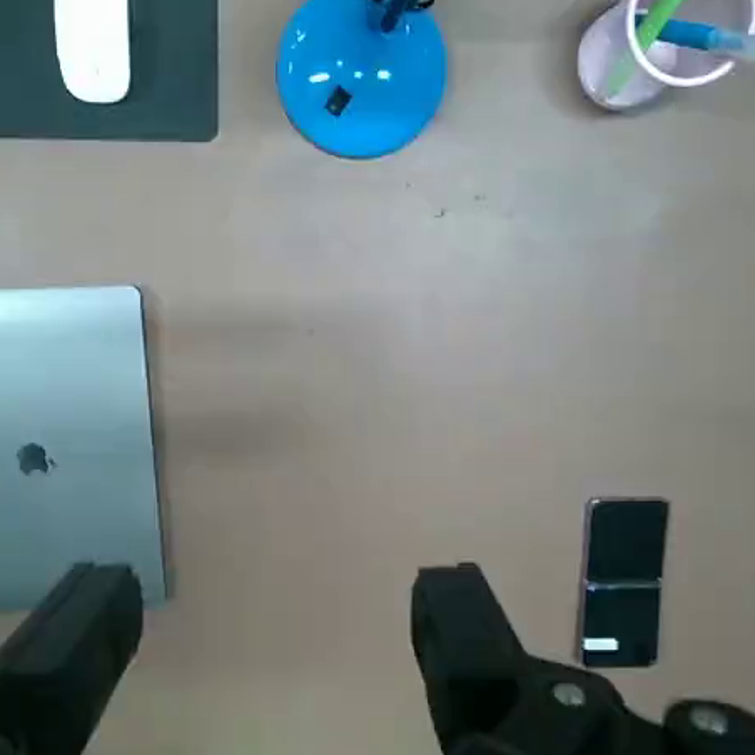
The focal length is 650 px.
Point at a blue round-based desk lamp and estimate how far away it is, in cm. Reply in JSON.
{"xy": [359, 55], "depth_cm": 52.1}
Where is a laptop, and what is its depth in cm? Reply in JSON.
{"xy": [30, 378], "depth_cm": 57.4}
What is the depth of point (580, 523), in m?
0.598
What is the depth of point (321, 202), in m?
0.550
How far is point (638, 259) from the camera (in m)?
0.556
